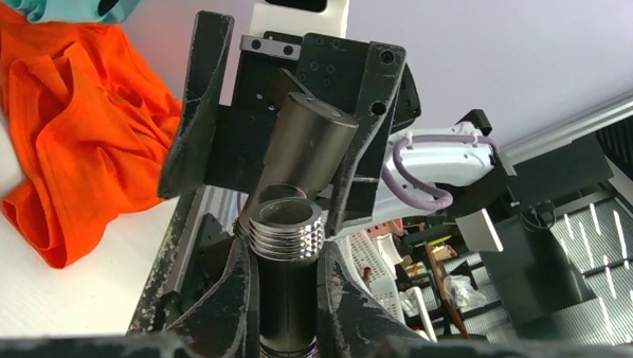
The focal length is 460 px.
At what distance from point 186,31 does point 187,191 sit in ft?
2.00

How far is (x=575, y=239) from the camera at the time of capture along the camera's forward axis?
4.26 m

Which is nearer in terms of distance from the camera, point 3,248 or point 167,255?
point 3,248

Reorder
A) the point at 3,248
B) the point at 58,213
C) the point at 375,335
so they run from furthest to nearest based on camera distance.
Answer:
the point at 58,213, the point at 3,248, the point at 375,335

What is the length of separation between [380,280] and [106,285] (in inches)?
34.19

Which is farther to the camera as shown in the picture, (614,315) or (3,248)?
(614,315)

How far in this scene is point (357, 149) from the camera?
0.22 meters

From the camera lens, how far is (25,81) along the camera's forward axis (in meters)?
0.45

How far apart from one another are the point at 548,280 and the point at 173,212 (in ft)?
13.50

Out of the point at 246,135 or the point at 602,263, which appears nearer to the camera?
the point at 246,135

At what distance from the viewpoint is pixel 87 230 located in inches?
17.17

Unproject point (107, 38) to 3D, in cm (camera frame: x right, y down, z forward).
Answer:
(-28.0, -18.7, 60.1)

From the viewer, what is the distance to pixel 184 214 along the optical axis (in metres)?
0.67

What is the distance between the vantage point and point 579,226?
14.086 ft

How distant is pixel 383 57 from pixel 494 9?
1.948 ft

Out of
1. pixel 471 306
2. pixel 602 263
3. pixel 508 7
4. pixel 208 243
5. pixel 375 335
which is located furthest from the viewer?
pixel 602 263

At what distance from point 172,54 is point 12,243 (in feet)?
1.55

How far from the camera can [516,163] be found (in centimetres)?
92.0

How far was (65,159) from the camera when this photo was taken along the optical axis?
0.47 m

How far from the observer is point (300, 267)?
0.11 metres

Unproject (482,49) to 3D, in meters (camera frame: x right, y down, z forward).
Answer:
(0.281, -0.220, 0.793)

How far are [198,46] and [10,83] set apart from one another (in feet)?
0.98

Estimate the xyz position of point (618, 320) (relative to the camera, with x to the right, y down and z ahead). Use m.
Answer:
(2.459, 1.154, 3.763)
